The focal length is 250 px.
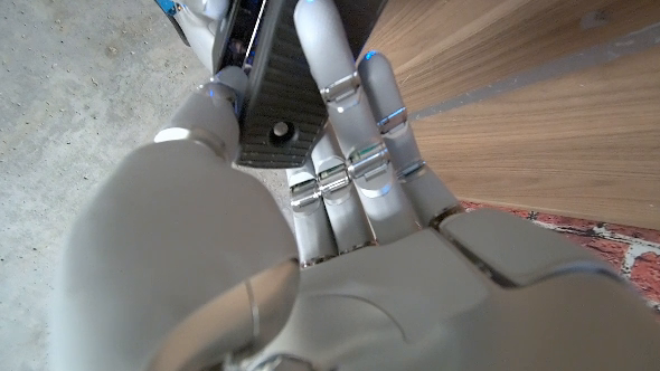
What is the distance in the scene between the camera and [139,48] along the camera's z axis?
25.02 inches

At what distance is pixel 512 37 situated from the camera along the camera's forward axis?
264 mm

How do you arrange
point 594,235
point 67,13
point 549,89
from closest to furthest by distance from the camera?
point 549,89 < point 594,235 < point 67,13

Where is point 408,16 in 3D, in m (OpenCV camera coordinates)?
(0.100, -0.198, 0.322)

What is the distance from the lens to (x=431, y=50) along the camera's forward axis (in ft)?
1.118

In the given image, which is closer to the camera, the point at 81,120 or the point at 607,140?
the point at 607,140

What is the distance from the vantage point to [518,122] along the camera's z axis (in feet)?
1.111

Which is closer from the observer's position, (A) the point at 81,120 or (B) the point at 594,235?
(B) the point at 594,235

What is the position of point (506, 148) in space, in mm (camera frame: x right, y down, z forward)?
(269, -52, 386)

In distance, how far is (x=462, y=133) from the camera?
422mm

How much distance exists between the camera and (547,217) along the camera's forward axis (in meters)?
0.443

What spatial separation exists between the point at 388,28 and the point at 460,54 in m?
0.104

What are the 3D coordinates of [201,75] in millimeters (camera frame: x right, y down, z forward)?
(-356, -280, 689)

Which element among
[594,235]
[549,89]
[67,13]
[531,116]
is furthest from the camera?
[67,13]

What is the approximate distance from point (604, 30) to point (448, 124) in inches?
8.58

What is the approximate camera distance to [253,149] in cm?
11.2

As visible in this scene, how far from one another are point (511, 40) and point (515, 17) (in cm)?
2.4

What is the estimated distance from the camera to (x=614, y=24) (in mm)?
210

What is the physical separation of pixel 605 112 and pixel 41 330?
110.2cm

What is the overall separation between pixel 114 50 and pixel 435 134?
30.83 inches

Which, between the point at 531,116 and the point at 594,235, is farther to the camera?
the point at 594,235

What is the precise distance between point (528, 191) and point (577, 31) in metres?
0.269

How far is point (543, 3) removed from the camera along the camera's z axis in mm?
229
